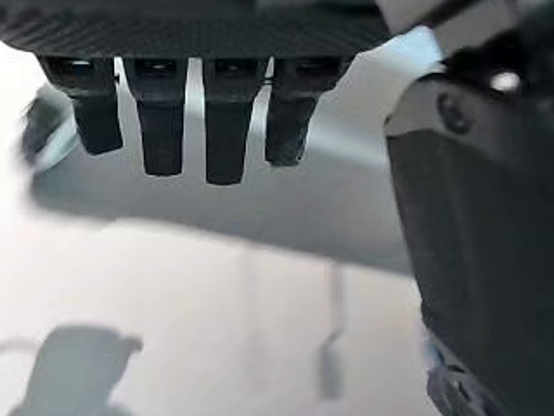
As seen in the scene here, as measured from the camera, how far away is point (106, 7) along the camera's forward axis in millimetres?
62

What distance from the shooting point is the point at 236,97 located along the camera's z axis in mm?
139

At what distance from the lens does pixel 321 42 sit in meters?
0.079

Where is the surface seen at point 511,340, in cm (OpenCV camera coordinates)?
(2.9, 1.6, 6.9)

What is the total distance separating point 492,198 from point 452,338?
0.027 metres

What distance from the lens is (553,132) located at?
5.1 cm

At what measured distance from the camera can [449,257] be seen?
0.230 ft

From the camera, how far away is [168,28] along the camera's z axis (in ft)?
0.233

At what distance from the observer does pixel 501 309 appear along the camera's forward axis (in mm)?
67

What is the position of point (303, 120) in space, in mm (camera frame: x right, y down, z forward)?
(7, -26, 161)

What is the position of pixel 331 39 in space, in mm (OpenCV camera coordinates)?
(7, -24, 77)

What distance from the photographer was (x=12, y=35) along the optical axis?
0.072 m

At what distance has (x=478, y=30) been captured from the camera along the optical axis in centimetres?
5.5
